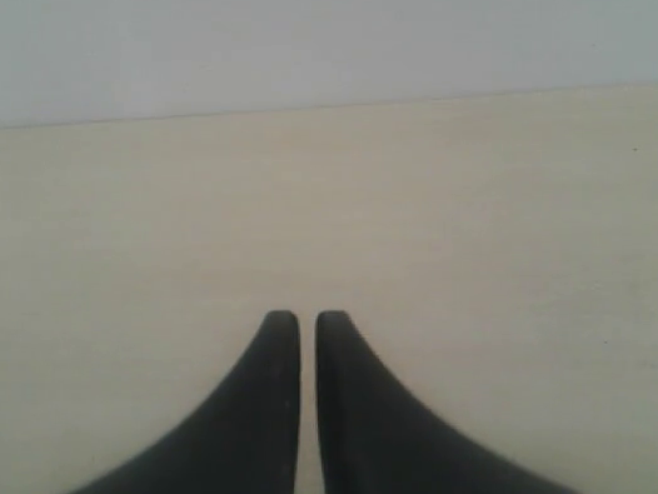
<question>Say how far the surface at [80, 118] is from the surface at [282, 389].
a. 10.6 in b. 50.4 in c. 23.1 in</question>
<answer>c. 23.1 in</answer>
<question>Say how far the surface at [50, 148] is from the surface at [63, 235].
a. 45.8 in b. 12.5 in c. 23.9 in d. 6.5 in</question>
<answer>d. 6.5 in</answer>
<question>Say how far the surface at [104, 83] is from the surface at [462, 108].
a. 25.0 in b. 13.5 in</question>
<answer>b. 13.5 in</answer>
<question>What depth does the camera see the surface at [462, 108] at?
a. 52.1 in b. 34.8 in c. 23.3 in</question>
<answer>c. 23.3 in</answer>
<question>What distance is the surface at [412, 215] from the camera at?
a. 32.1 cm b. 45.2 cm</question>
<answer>b. 45.2 cm</answer>
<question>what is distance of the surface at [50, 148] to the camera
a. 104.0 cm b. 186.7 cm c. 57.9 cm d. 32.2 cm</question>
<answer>c. 57.9 cm</answer>
